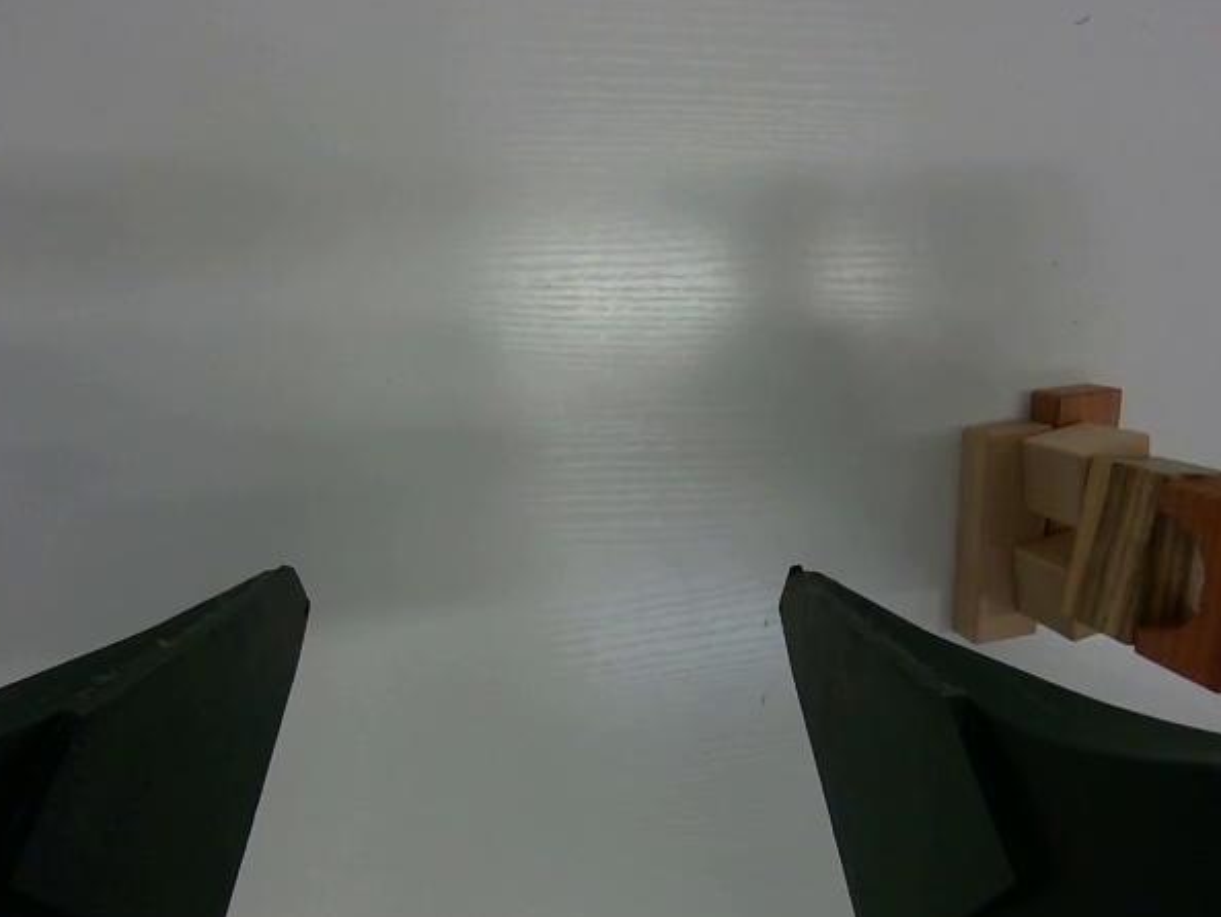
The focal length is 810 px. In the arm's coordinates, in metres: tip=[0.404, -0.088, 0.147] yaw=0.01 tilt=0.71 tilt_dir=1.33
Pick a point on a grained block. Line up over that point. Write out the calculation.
Grained block: pixel (1000, 521)
Where the gripper would land: (470, 468)
Gap right in the image ≈ 0.207 m
Gap up in the image ≈ -0.028 m
Image right, in the arm's axes = (cos(yaw), sin(yaw)) = (cos(0.01), sin(0.01)) = (1.000, 0.010)
Image up, in the arm's axes = (-sin(yaw), cos(yaw)) = (-0.010, 1.000)
Move = gap right × image right + gap up × image up = 0.207 × (1.000, 0.010) + (-0.028) × (-0.010, 1.000) = (0.207, -0.026) m
New position = tip + move = (0.404, -0.088) + (0.207, -0.026) = (0.611, -0.114) m
Length of the move = √(0.207² + (-0.026)²) = 0.209 m
Lined up already (within 0.02 m)? 0.209 ≥ 0.02, so no
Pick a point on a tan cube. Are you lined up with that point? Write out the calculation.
Tan cube: pixel (1041, 558)
Where the gripper would land: (470, 468)
Gap right in the image ≈ 0.216 m
Gap up in the image ≈ -0.040 m
Image right, in the arm's axes = (cos(yaw), sin(yaw)) = (cos(0.01), sin(0.01)) = (1.000, 0.010)
Image up, in the arm's axes = (-sin(yaw), cos(yaw)) = (-0.010, 1.000)
Move = gap right × image right + gap up × image up = 0.216 × (1.000, 0.010) + (-0.040) × (-0.010, 1.000) = (0.216, -0.038) m
New position = tip + move = (0.404, -0.088) + (0.216, -0.038) = (0.620, -0.126) m
Length of the move = √(0.216² + (-0.038)²) = 0.219 m
Lined up (within 0.02 m)? 0.219 ≥ 0.02, so no
